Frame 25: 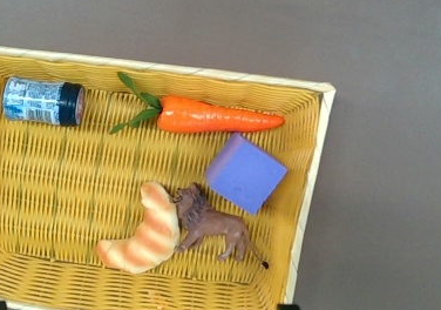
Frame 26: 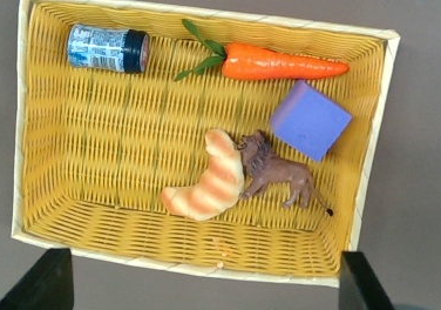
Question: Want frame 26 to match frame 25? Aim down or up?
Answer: Up.

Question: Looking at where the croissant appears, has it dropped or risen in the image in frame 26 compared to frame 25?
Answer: Risen.

